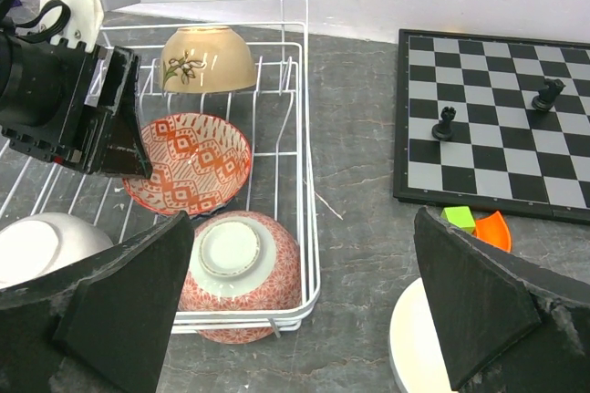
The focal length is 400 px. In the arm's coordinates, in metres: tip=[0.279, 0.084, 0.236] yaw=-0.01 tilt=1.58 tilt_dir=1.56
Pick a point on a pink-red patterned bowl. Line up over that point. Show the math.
Pink-red patterned bowl: at (244, 260)
Going straight down, the gripper lands at: (310, 371)
Error right in the picture ≈ -0.049 m
Error up in the picture ≈ 0.059 m
Picture right, in the arm's axes = (cos(yaw), sin(yaw)) = (cos(-0.01), sin(-0.01)) = (1.000, -0.010)
Picture up, in the arm's axes = (-sin(yaw), cos(yaw)) = (0.010, 1.000)
Move = error right × picture right + error up × picture up = -0.049 × (1.000, -0.010) + 0.059 × (0.010, 1.000) = (-0.048, 0.059) m
Goal = tip + move = (0.279, 0.084) + (-0.048, 0.059) = (0.231, 0.143) m
Distance to move = √((-0.048)² + 0.059²) = 0.076 m
Lined up to begin with (within 0.02 m)? 0.076 ≥ 0.02, so no
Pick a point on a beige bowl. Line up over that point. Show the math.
Beige bowl: at (207, 64)
Going straight down, the gripper lands at: (310, 371)
Error right in the picture ≈ -0.106 m
Error up in the picture ≈ 0.275 m
Picture right, in the arm's axes = (cos(yaw), sin(yaw)) = (cos(-0.01), sin(-0.01)) = (1.000, -0.010)
Picture up, in the arm's axes = (-sin(yaw), cos(yaw)) = (0.010, 1.000)
Move = error right × picture right + error up × picture up = -0.106 × (1.000, -0.010) + 0.275 × (0.010, 1.000) = (-0.103, 0.276) m
Goal = tip + move = (0.279, 0.084) + (-0.103, 0.276) = (0.176, 0.360) m
Distance to move = √((-0.103)² + 0.276²) = 0.295 m
Lined up to begin with (within 0.02 m)? 0.295 ≥ 0.02, so no
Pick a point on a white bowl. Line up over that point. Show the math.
White bowl: at (48, 240)
Going straight down, the gripper lands at: (310, 371)
Error right in the picture ≈ -0.209 m
Error up in the picture ≈ 0.078 m
Picture right, in the arm's axes = (cos(yaw), sin(yaw)) = (cos(-0.01), sin(-0.01)) = (1.000, -0.010)
Picture up, in the arm's axes = (-sin(yaw), cos(yaw)) = (0.010, 1.000)
Move = error right × picture right + error up × picture up = -0.209 × (1.000, -0.010) + 0.078 × (0.010, 1.000) = (-0.208, 0.080) m
Goal = tip + move = (0.279, 0.084) + (-0.208, 0.080) = (0.071, 0.164) m
Distance to move = √((-0.208)² + 0.080²) = 0.223 m
Lined up to begin with (within 0.02 m)? 0.223 ≥ 0.02, so no
